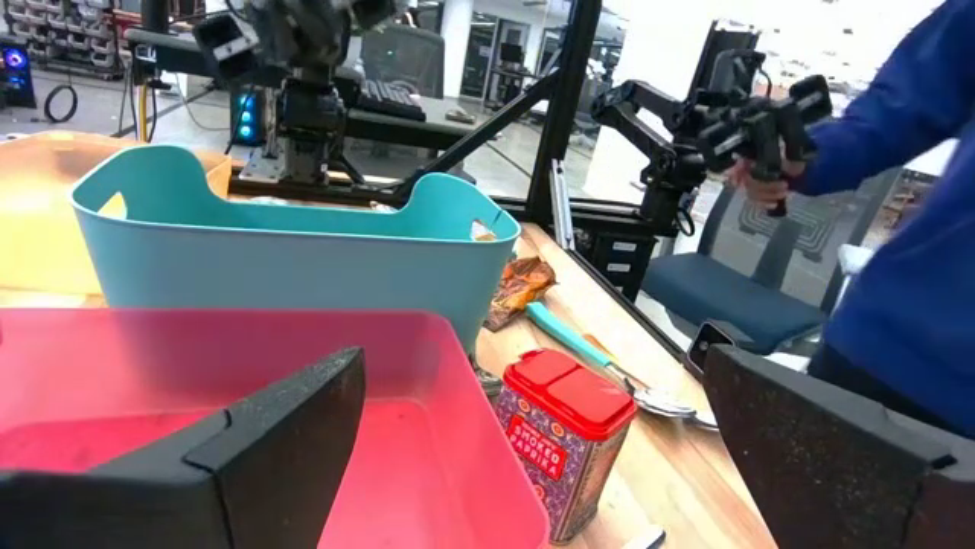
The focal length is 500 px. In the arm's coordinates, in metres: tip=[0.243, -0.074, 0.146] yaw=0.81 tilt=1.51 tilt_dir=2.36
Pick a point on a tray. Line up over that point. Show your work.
Tray: at (130, 372)
Spot straight below the gripper: below the image
Offset right in the image ≈ -0.196 m
Offset up in the image ≈ 0.143 m
Image right, in the arm's axes = (cos(yaw), sin(yaw)) = (cos(0.81), sin(0.81)) = (0.689, 0.724)
Image up, in the arm's axes = (-sin(yaw), cos(yaw)) = (-0.724, 0.689)
Move = offset right × image right + offset up × image up = -0.196 × (0.689, 0.724) + 0.143 × (-0.724, 0.689) = (-0.239, -0.043) m
Goal = tip + move = (0.243, -0.074) + (-0.239, -0.043) = (0.004, -0.117) m
Length of the move = √((-0.239)² + (-0.043)²) = 0.243 m
Lined up already (within 0.02 m)? 0.243 ≥ 0.02, so no
